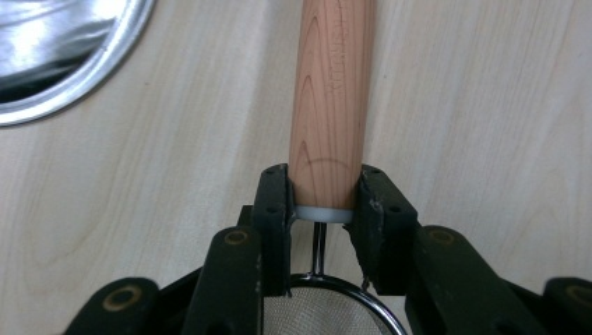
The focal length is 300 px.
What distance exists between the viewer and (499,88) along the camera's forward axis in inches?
4.92

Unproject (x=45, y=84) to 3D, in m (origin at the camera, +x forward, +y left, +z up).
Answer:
(0.129, 0.108, 0.036)

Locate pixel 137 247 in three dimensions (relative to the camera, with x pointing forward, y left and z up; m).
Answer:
(0.131, 0.069, -0.035)

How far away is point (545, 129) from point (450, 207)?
0.166 feet

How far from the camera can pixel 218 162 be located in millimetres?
130

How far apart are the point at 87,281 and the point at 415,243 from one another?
13.8 centimetres

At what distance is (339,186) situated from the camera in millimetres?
96

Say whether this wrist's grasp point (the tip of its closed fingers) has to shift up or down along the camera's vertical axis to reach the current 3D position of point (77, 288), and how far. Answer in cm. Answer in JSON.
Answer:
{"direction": "down", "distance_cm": 4.6}

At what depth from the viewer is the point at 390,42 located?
12.7 cm

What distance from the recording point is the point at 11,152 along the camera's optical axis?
5.28 inches

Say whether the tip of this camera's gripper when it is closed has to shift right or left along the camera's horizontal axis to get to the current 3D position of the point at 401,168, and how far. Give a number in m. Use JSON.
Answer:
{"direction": "right", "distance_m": 0.034}

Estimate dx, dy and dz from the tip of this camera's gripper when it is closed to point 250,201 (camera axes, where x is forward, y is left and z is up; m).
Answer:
(0.015, 0.029, -0.007)

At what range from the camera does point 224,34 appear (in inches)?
5.11

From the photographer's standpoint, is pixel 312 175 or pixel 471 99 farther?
pixel 471 99

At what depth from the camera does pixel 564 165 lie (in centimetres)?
12.4

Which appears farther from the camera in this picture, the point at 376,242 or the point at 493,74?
the point at 493,74

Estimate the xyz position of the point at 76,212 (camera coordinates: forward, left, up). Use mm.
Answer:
(132, 97, -20)

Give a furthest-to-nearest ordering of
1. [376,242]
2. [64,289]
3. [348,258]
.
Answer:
[64,289] > [348,258] > [376,242]

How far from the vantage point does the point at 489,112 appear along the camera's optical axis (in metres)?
0.125

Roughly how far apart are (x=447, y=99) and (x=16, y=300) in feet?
0.678

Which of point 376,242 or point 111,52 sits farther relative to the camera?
point 111,52

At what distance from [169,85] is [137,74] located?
0.015 m

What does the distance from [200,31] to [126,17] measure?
3.1 cm

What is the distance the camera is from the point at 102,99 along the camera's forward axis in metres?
0.132

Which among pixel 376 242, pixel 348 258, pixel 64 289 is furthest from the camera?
pixel 64 289

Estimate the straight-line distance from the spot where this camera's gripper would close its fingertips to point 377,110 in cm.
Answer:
4.2

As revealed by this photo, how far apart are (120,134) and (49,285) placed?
0.243ft
